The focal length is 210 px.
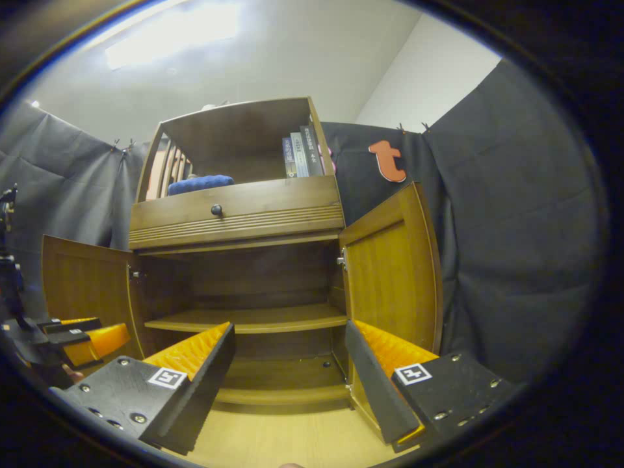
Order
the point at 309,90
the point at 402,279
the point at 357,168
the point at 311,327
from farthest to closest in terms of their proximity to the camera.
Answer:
1. the point at 309,90
2. the point at 357,168
3. the point at 311,327
4. the point at 402,279

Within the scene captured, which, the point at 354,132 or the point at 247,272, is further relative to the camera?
the point at 354,132

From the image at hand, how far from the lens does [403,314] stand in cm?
23.1

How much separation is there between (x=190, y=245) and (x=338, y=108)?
2.85m

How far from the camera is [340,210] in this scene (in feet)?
1.60

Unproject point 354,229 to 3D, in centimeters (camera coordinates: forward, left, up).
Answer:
(39.2, -8.2, 0.9)

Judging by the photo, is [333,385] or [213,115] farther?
[213,115]

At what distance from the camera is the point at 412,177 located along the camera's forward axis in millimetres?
1029

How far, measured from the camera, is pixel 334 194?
0.50 meters

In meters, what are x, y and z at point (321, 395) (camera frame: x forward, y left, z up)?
(0.430, -0.046, -0.526)

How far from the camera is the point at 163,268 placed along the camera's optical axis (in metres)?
0.52

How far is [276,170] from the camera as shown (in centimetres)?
92.2

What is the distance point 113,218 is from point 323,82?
259.3 centimetres

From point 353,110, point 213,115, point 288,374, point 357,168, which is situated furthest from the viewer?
point 353,110

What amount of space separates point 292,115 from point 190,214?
613mm

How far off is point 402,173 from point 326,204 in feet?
2.54

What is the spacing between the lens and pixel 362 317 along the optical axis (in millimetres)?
375

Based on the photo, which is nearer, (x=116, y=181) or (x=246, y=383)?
(x=246, y=383)

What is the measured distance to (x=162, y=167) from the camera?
1.975 feet

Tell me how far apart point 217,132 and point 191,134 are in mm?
121

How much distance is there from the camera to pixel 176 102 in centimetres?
160.3

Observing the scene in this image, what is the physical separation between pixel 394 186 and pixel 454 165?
422 millimetres

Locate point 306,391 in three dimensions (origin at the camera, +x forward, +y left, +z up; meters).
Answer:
(0.457, -0.002, -0.535)
